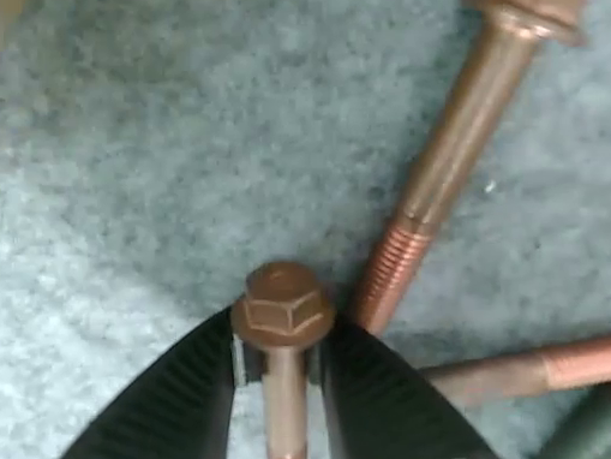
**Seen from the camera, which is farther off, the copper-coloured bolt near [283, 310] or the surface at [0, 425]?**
The surface at [0, 425]

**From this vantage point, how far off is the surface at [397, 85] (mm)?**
98 millimeters

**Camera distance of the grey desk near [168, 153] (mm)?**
102 millimeters

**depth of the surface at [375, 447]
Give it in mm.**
86 millimeters

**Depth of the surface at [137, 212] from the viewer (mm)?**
107 millimeters

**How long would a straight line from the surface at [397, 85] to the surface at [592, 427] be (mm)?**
90 millimeters

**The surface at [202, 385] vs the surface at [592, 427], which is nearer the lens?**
The surface at [202, 385]

